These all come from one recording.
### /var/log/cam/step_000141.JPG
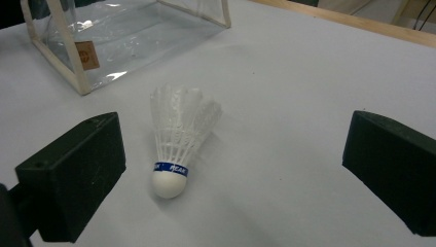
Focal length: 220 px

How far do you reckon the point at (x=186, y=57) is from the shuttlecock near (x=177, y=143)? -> 7.1 inches
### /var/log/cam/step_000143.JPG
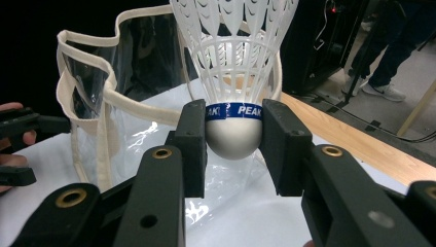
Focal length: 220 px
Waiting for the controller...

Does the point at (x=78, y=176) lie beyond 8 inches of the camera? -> Yep
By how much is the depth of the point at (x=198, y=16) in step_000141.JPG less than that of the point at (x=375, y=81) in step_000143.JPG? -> 55.8 inches
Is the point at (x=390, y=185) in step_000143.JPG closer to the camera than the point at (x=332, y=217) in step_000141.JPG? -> Nope
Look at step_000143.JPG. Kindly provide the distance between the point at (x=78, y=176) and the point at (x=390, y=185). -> 18.6 inches
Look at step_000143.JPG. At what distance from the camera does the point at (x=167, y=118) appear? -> 5.4 inches
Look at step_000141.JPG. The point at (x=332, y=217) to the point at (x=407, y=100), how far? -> 6.7 inches
